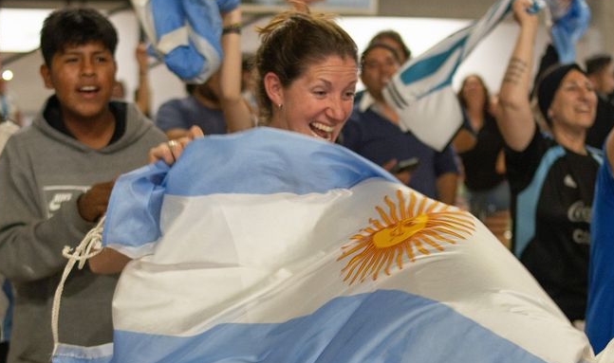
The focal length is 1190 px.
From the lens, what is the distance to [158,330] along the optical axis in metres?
2.05

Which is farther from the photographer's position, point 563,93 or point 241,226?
point 563,93

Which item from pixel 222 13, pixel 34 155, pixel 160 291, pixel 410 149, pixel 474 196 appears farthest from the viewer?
pixel 474 196

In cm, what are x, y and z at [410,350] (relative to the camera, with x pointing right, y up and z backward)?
(17, -28, -195)

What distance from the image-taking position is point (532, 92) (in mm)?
3793

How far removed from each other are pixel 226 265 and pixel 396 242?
11.9 inches

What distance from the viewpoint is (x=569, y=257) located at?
3431 millimetres

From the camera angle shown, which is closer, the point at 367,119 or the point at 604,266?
the point at 604,266

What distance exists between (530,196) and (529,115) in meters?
0.24

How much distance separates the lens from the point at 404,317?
6.50 feet

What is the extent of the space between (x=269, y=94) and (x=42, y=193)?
2.31 feet

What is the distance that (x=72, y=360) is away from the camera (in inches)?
84.1

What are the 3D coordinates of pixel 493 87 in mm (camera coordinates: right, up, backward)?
(2070, 1039, -13131)

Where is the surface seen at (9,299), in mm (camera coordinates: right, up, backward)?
(-754, -299, -3015)

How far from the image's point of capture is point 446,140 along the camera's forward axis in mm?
3552

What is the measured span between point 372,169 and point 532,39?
1.33 metres

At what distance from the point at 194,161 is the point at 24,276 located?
25.7 inches

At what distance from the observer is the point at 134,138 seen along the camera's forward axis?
9.08ft

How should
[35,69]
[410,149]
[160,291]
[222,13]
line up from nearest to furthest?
[160,291], [222,13], [410,149], [35,69]

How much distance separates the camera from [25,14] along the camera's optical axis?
38.2 ft

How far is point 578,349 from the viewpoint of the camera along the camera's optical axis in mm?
1764

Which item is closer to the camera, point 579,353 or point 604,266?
point 579,353

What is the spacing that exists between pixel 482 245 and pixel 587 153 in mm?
1573
